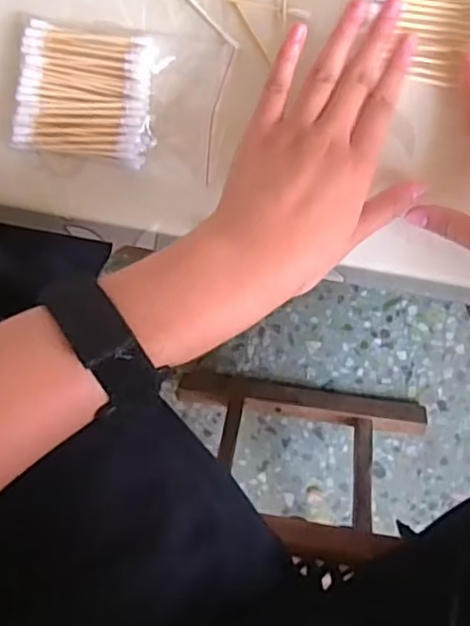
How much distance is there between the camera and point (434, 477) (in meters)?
0.781

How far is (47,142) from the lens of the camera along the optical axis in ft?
1.104

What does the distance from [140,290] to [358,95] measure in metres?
0.149

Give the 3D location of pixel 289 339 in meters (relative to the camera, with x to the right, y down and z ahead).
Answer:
(0.070, 0.031, 0.774)

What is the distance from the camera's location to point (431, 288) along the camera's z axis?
1.129 feet

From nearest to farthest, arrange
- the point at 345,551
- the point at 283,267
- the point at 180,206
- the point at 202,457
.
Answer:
the point at 283,267 → the point at 180,206 → the point at 202,457 → the point at 345,551

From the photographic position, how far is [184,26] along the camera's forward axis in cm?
32.4

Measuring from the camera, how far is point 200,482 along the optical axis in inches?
16.43

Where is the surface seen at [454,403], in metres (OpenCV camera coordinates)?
(0.277, 0.111, 0.762)

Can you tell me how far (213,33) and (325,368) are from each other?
0.522 meters

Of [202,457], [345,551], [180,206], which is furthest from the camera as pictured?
[345,551]

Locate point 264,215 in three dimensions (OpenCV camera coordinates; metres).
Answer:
(0.014, -0.045, 0.274)

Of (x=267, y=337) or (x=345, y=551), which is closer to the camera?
(x=345, y=551)

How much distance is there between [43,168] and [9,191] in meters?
0.023

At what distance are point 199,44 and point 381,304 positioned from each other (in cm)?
49.1

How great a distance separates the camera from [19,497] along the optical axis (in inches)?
14.51

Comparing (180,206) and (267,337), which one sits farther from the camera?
(267,337)

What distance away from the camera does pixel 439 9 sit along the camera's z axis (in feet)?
0.998

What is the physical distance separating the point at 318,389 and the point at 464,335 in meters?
0.193

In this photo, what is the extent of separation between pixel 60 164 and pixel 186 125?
7.7 cm

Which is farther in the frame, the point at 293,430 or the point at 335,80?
the point at 293,430

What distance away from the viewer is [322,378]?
0.778 metres

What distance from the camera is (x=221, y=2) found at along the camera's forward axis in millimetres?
319
